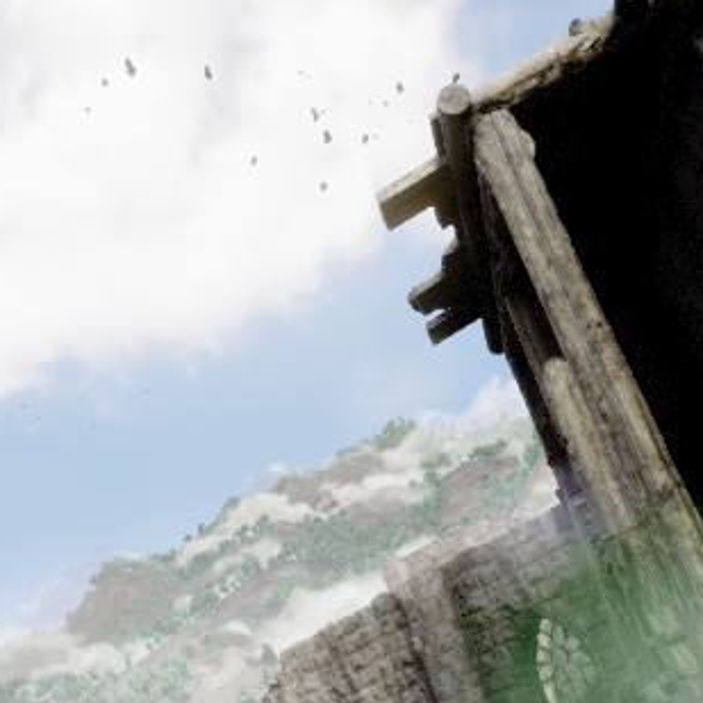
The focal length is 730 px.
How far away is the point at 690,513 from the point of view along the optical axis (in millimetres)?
4693

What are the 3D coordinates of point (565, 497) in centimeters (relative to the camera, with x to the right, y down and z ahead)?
(298, 205, 959)

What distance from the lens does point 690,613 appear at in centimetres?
441

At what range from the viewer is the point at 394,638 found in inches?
702

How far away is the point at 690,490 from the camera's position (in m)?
9.01

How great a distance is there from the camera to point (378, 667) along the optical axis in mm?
17928

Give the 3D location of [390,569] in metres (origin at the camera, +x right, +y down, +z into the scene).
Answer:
(2.39, 13.04, 41.52)

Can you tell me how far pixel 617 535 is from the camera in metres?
6.84

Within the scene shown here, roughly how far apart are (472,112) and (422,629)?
1359 cm

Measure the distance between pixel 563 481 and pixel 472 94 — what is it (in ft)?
17.1

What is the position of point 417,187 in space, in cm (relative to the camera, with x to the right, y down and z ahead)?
(71, -155, 745)

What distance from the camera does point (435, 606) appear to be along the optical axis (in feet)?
55.4

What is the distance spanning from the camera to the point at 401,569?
4112 centimetres

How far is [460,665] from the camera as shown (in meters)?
16.1
